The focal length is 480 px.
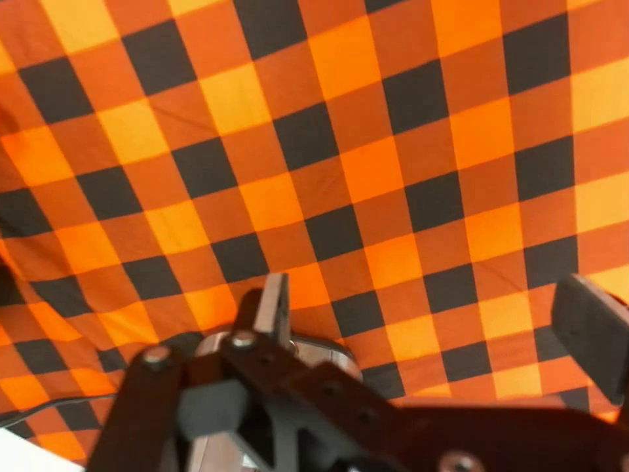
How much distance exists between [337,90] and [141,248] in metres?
0.202

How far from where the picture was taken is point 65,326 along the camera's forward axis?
443 mm

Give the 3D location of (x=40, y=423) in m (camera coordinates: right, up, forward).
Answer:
(-0.283, -0.195, 0.508)

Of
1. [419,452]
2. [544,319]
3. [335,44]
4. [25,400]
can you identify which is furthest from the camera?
[25,400]

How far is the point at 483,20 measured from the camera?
295mm

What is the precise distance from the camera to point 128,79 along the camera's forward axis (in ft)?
1.089

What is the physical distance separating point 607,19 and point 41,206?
0.418m

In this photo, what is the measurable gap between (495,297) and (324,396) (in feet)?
1.087

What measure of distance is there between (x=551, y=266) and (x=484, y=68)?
16.5 cm

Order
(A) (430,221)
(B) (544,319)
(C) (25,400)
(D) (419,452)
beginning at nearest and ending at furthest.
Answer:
(D) (419,452)
(A) (430,221)
(B) (544,319)
(C) (25,400)

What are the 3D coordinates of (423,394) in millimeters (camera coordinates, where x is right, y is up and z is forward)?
(101, -147, 442)

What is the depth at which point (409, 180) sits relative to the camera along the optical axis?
34.8cm

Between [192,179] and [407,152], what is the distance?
0.160 meters

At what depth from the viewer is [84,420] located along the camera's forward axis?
50.0 centimetres

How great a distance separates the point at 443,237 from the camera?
367mm

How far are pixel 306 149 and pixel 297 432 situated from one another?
26.7 cm

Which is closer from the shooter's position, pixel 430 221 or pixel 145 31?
pixel 145 31

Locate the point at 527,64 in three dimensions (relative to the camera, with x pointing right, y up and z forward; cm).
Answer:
(13.7, 11.0, 30.5)

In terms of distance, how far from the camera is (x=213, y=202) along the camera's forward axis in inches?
14.52

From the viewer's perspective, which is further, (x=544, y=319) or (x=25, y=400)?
(x=25, y=400)

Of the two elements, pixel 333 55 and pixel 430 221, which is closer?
pixel 333 55

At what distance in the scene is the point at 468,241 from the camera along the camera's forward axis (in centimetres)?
36.6

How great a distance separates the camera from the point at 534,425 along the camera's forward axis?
91 millimetres
